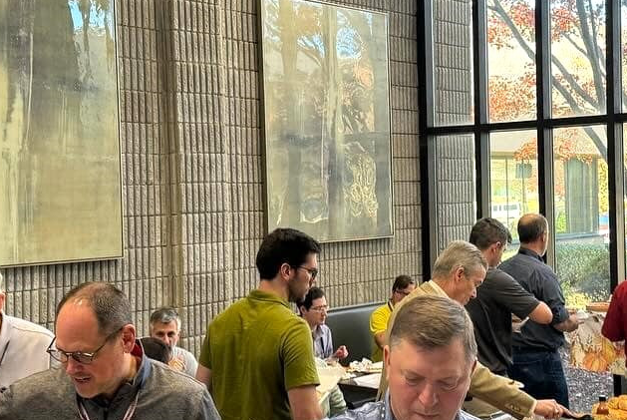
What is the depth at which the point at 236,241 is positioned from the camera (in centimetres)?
725

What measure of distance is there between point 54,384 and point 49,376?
0.04 m

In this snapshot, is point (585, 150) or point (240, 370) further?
point (585, 150)

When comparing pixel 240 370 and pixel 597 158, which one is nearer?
pixel 240 370

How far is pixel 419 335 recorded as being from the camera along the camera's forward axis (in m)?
1.98

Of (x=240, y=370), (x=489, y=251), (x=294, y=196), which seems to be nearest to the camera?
(x=240, y=370)

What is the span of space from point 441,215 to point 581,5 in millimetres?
2356

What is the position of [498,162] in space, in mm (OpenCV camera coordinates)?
(1741, -448, 8483)

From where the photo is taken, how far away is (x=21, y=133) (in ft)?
19.9

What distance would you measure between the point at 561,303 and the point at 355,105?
9.67ft

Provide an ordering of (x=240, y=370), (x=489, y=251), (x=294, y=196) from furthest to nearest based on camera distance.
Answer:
1. (x=294, y=196)
2. (x=489, y=251)
3. (x=240, y=370)

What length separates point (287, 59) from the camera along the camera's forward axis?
7629 millimetres

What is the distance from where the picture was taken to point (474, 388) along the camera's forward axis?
13.4ft

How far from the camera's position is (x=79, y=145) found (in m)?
6.35

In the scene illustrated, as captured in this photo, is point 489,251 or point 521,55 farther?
point 521,55

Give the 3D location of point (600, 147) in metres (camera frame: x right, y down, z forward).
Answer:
(2.45, -0.53, 7.64)

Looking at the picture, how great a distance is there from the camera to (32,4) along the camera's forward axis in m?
6.12

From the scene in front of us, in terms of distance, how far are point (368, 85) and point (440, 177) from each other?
47.2 inches

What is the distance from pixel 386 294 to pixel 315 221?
1.21 m

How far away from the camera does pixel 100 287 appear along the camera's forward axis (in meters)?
2.57

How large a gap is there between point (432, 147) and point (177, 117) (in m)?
2.87

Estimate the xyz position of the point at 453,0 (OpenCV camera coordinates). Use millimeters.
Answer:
(1345, -2011, 8695)

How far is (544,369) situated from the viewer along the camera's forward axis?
5950mm
